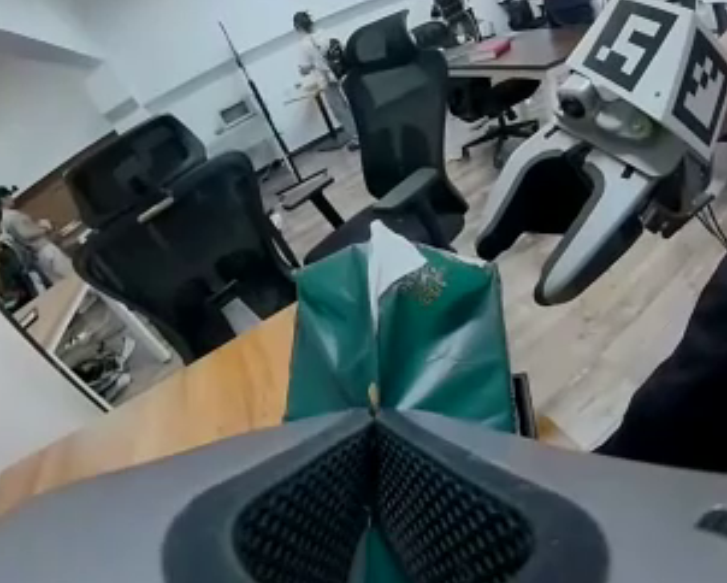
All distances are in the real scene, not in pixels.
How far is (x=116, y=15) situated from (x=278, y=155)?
2.458m

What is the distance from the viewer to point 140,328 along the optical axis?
2.101 meters

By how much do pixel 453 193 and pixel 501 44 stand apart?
1.261 meters

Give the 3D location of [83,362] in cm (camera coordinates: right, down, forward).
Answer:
(-205.0, 59.2, 232.3)

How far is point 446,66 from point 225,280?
3.159 ft

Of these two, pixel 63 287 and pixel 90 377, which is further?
pixel 90 377

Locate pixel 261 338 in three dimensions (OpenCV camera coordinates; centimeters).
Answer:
(-18.3, 8.7, 64.6)

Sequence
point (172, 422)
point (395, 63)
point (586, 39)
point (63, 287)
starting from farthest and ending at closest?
1. point (63, 287)
2. point (395, 63)
3. point (172, 422)
4. point (586, 39)

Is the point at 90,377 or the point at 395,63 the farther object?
the point at 90,377

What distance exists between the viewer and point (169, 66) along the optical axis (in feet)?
10.523

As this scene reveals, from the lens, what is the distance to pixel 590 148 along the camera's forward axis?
20.8cm

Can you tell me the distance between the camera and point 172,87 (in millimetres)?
3330

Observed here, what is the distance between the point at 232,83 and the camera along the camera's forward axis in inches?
139.64

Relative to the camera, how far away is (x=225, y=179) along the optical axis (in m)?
0.860

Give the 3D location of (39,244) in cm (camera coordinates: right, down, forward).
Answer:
(-316.7, -33.7, 285.2)

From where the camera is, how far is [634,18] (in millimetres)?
140

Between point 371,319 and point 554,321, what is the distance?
1.391 meters

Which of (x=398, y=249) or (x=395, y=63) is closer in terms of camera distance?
(x=398, y=249)

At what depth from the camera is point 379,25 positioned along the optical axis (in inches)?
41.98

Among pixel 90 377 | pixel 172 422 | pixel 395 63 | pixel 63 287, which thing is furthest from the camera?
pixel 90 377

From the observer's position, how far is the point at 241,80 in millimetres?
3567

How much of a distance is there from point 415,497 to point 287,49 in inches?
180.29

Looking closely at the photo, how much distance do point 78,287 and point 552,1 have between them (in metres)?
3.306
